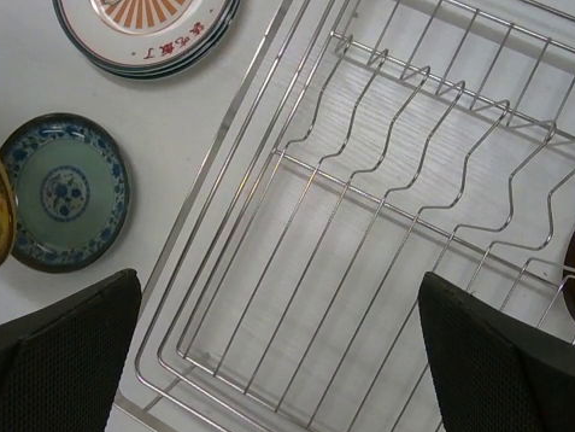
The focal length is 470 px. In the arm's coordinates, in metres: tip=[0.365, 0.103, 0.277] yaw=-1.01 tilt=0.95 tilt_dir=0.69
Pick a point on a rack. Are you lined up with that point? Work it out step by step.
Rack: at (394, 234)
Spot straight below the gripper: (342, 263)
Gap right in the picture ~ 0.043 m
Gap up in the picture ~ 0.025 m
Picture right, in the arm's axes = (cos(yaw), sin(yaw)) = (cos(-1.01), sin(-1.01)) = (0.532, -0.847)
Picture up, in the arm's axes = (-sin(yaw), cos(yaw)) = (0.847, 0.532)
Move = gap right * picture right + gap up * picture up = 0.043 * (0.532, -0.847) + 0.025 * (0.847, 0.532) = (0.044, -0.023) m
New position = tip + move = (0.365, 0.103) + (0.044, -0.023) = (0.409, 0.080) m
Length of the move = sqrt(0.044**2 + (-0.023)**2) = 0.050 m
Lined up (within 0.02 m)? 0.050 >= 0.02, so no
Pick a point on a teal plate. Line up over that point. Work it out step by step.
Teal plate: at (63, 192)
Spot straight below the gripper: (342, 263)
Gap right in the picture ~ -0.269 m
Gap up in the picture ~ 0.065 m
Picture right, in the arm's axes = (cos(yaw), sin(yaw)) = (cos(-1.01), sin(-1.01)) = (0.532, -0.847)
Picture up, in the arm's axes = (-sin(yaw), cos(yaw)) = (0.847, 0.532)
Move = gap right * picture right + gap up * picture up = -0.269 * (0.532, -0.847) + 0.065 * (0.847, 0.532) = (-0.088, 0.262) m
New position = tip + move = (0.365, 0.103) + (-0.088, 0.262) = (0.277, 0.365) m
Length of the move = sqrt((-0.088)**2 + 0.262**2) = 0.276 m
Lined up already (within 0.02 m)? 0.276 >= 0.02, so no
